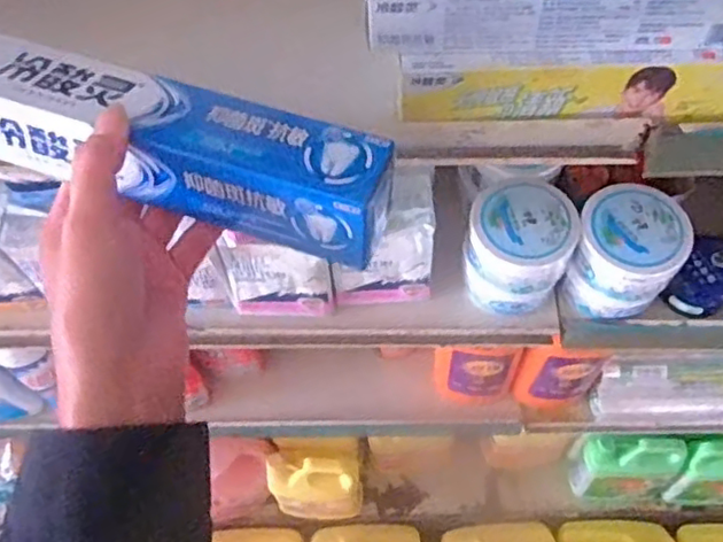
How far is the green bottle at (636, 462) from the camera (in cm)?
117.6
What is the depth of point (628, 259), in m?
0.619
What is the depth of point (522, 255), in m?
0.623
